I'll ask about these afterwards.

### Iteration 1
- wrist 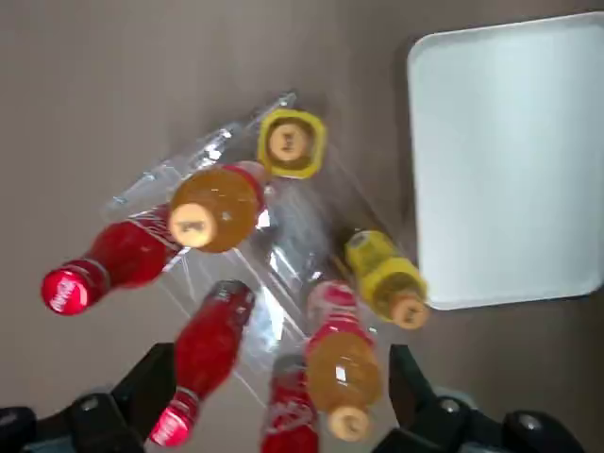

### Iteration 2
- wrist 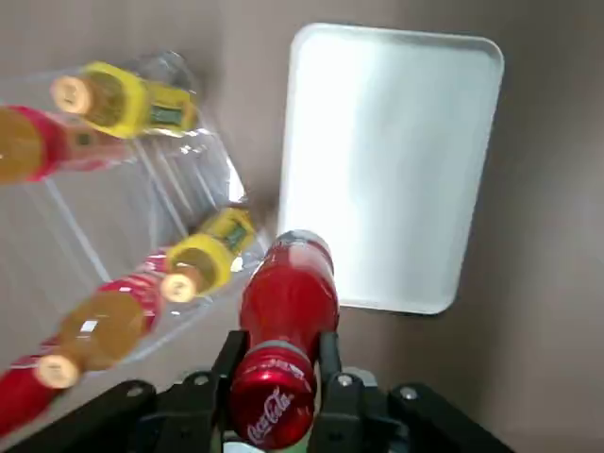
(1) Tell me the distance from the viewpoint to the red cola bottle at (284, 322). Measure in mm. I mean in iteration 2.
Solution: About 148mm
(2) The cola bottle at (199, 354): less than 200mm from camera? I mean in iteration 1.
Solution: No
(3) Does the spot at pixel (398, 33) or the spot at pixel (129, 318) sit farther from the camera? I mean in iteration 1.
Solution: The spot at pixel (129, 318)
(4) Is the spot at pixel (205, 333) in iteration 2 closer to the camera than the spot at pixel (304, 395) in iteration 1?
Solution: No
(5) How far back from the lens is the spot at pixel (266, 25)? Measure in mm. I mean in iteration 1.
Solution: About 475mm
